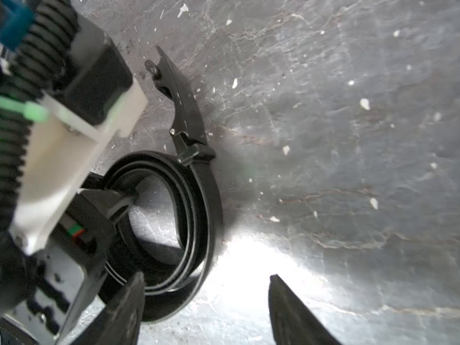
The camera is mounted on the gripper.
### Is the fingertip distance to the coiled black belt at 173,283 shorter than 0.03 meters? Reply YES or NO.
NO.

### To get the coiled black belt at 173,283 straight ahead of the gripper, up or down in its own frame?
Down.

